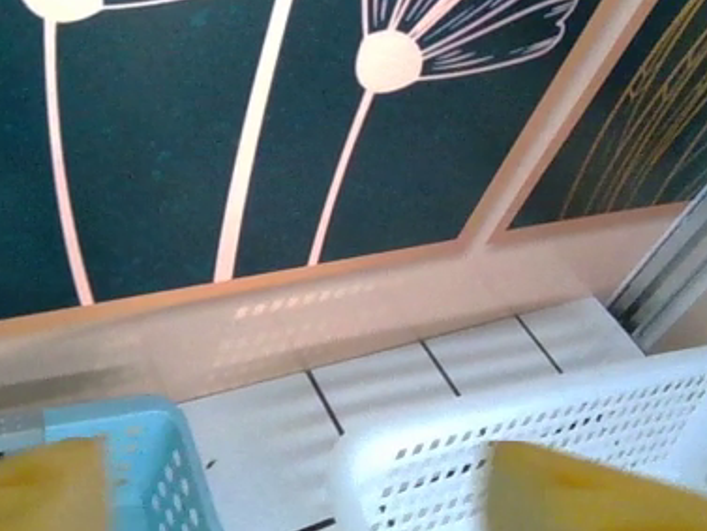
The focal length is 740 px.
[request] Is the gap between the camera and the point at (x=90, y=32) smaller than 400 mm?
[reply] yes
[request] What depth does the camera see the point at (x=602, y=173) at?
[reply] 508 mm.
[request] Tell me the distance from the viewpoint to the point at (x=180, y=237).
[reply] It's about 342 mm away.
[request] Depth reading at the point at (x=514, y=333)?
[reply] Around 604 mm.
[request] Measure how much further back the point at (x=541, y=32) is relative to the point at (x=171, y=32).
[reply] Something like 105 mm.
